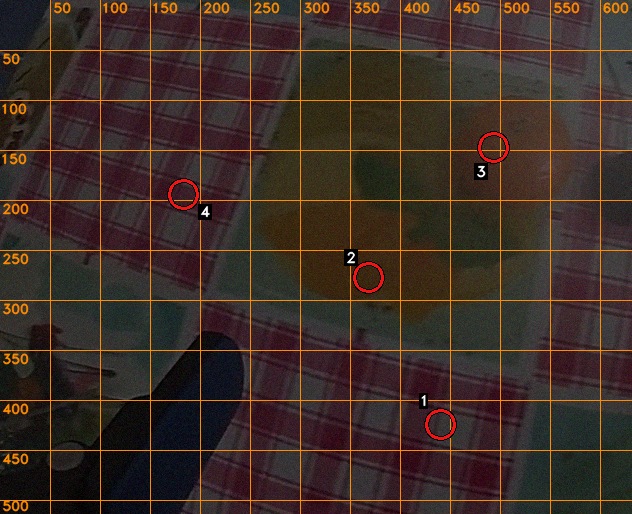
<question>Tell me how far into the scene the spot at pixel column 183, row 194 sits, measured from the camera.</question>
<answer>Its depth is about 229 millimeters.</answer>
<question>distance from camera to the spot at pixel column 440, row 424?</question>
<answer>Close to 183 millimeters.</answer>
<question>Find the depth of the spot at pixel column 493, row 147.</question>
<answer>Depth: 172 millimeters.</answer>
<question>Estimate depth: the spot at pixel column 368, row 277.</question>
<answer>It's about 203 millimeters away.</answer>
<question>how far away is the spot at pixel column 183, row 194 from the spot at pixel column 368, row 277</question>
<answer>Straight line: 85 millimeters.</answer>
